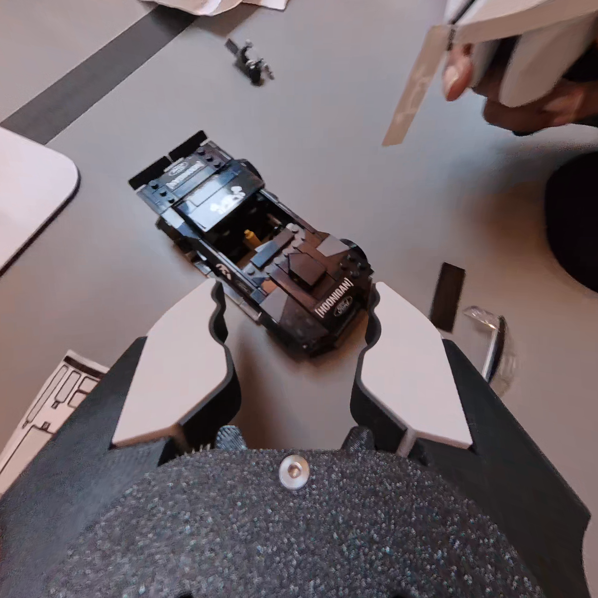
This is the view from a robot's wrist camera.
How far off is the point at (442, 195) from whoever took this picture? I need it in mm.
205 millimeters
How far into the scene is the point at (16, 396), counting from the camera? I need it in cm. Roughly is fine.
15 centimeters
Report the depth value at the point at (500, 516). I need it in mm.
47 millimeters
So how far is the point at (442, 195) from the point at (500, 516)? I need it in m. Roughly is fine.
0.22 meters
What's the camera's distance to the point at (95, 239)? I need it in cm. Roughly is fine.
18 centimeters
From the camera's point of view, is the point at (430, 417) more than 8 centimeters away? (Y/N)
N
